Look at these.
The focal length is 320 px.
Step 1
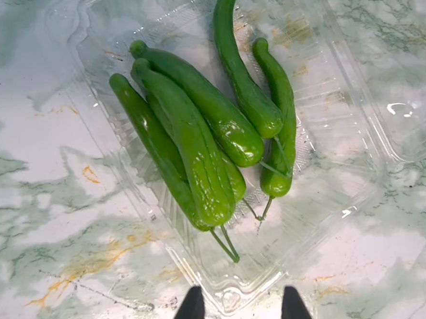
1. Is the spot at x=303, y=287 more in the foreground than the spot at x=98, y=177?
No
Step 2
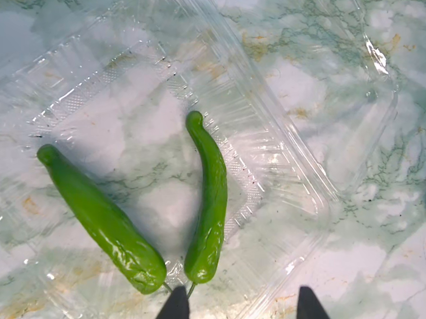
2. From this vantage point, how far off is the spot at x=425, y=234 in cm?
28.5 cm
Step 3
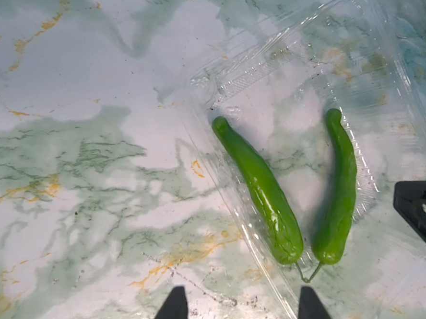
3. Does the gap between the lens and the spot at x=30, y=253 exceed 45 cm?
No
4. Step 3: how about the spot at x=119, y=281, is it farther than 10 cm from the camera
Yes
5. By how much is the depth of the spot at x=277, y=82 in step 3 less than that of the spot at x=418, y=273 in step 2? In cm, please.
6.0 cm
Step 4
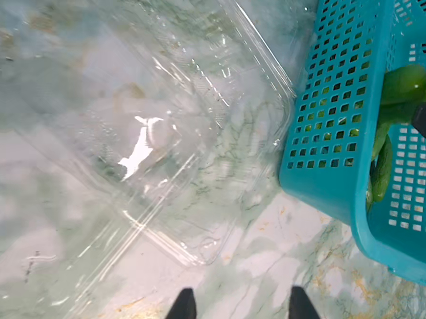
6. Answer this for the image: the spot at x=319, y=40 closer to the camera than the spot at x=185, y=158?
No
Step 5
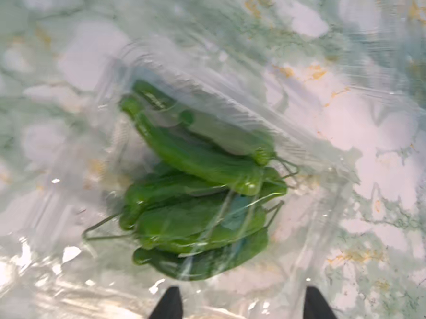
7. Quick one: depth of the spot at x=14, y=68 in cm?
20.2 cm
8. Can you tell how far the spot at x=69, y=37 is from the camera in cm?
20.8 cm
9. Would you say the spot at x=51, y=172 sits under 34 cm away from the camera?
Yes
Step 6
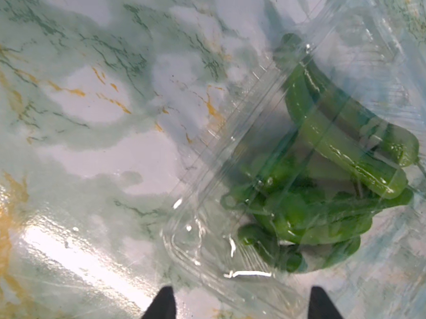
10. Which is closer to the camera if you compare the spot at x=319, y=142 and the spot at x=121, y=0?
The spot at x=121, y=0
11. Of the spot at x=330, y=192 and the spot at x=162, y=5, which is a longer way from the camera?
The spot at x=330, y=192
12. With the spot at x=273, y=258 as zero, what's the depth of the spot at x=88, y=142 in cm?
-4.8 cm
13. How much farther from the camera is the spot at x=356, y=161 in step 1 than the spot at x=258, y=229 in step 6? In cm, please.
3.8 cm
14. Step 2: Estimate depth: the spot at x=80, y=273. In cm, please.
20.9 cm
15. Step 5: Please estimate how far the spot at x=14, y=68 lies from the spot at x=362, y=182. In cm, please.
30.0 cm
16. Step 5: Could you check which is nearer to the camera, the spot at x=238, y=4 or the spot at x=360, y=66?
The spot at x=238, y=4
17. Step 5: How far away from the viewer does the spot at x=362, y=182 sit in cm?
31.2 cm
